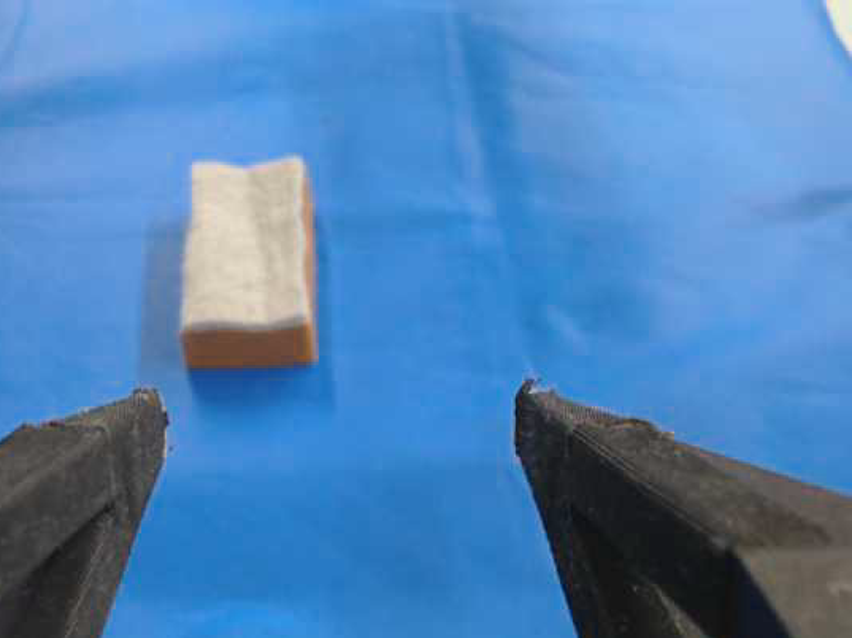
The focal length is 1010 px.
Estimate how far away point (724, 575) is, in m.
0.091
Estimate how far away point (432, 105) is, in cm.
55.9
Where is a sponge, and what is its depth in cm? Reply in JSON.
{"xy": [246, 257], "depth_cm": 44.3}
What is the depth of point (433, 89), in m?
0.569
